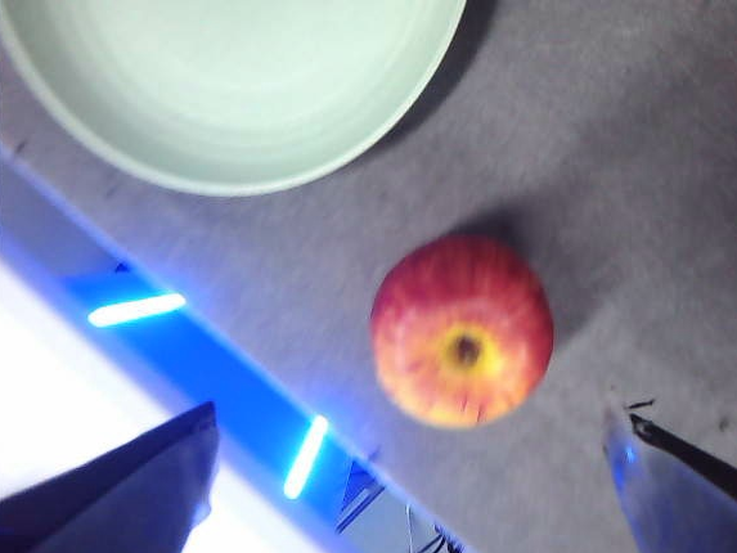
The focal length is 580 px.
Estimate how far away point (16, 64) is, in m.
0.265
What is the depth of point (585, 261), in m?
0.260
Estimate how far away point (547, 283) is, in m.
0.264
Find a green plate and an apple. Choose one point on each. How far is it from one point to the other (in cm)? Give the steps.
Green plate: pixel (239, 90), depth: about 25.3 cm
Apple: pixel (463, 328), depth: about 20.7 cm
Difference across the image: about 13.8 cm
Depth difference = 25.3 - 20.7 = 4.6 cm
Distance = sqrt(difference across the image^2 + depth difference^2) = sqrt(13.8^2 + 4.6^2) = 14.5 cm
